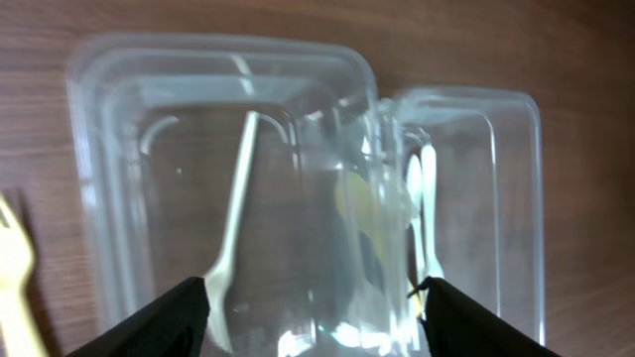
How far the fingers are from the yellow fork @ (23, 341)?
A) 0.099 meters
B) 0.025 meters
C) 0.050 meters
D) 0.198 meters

D)

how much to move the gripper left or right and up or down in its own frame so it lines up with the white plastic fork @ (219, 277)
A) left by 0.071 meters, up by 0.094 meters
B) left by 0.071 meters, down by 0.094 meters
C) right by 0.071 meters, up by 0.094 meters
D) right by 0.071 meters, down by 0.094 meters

B)

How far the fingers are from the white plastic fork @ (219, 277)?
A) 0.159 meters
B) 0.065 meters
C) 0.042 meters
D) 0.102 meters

A)

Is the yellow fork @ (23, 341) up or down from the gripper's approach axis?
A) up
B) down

B)

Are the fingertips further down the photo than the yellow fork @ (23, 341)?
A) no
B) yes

A)

